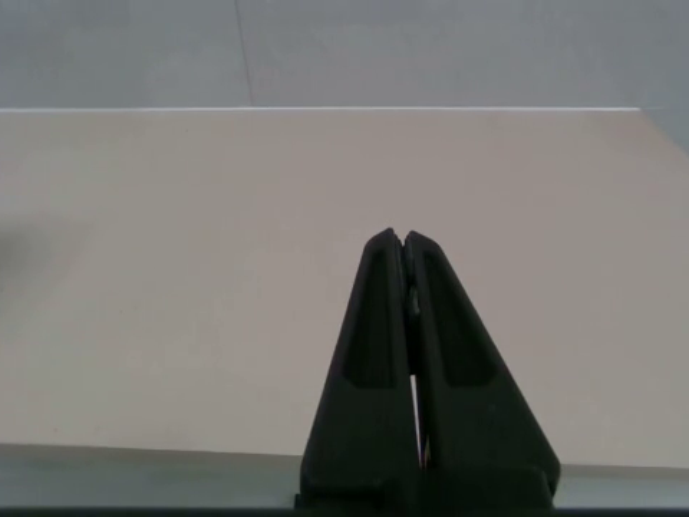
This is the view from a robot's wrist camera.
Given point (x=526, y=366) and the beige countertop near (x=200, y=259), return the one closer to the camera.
point (x=526, y=366)

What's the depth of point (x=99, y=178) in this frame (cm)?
59.6

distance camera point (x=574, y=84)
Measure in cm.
69.3

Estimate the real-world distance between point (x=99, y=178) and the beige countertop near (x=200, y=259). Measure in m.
0.226

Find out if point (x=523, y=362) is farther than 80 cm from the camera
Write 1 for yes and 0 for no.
0

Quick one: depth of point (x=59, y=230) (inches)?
20.4

